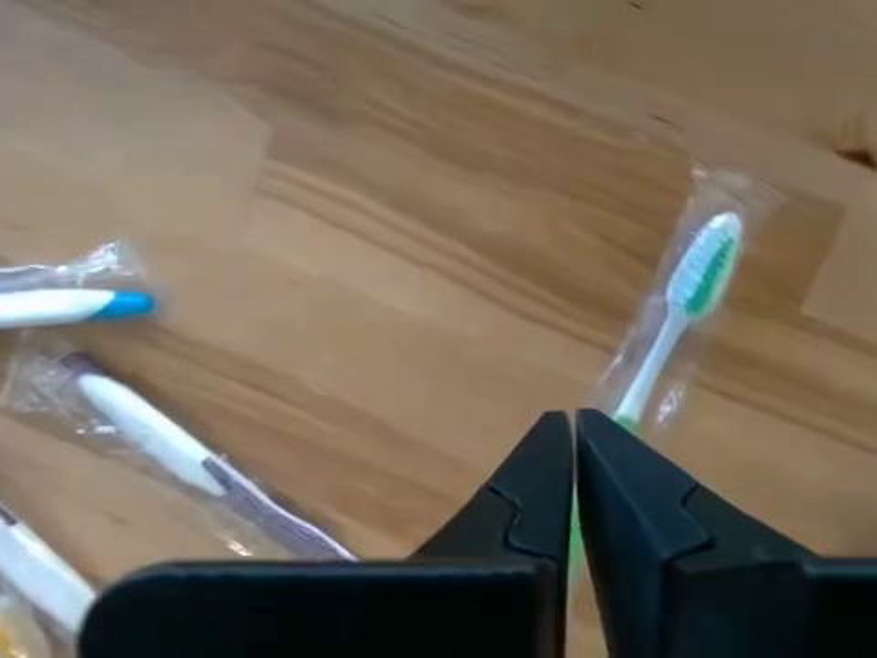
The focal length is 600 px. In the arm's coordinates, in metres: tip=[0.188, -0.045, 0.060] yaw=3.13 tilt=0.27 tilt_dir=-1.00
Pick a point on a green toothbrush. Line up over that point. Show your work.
Green toothbrush: at (676, 313)
Going straight down, the gripper lands at: (594, 359)
Offset right in the picture ≈ 0.024 m
Offset up in the picture ≈ 0.014 m
Picture right, in the arm's axes = (cos(yaw), sin(yaw)) = (cos(3.13), sin(3.13)) = (-1.000, 0.012)
Picture up, in the arm's axes = (-sin(yaw), cos(yaw)) = (-0.012, -1.000)
Move = offset right * picture right + offset up * picture up = 0.024 * (-1.000, 0.012) + 0.014 * (-0.012, -1.000) = (-0.024, -0.014) m
Goal = tip + move = (0.188, -0.045) + (-0.024, -0.014) = (0.164, -0.059) m
Distance to move = sqrt((-0.024)^2 + (-0.014)^2) = 0.028 m
Lined up to begin with (within 0.02 m)? 0.028 >= 0.02, so no
